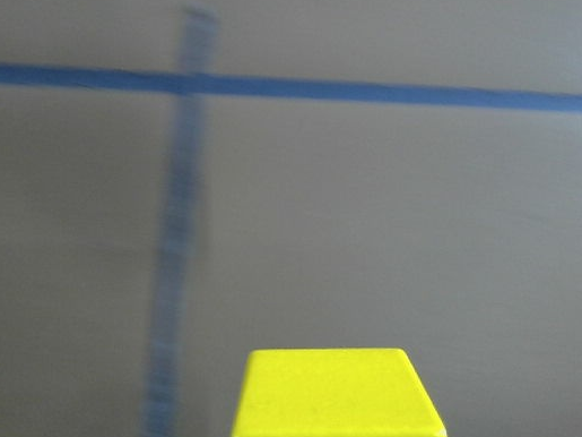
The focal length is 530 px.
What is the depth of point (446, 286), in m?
0.294
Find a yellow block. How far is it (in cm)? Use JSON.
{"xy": [315, 400], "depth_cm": 13.3}
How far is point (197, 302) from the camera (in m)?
0.271
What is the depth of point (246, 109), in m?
0.267
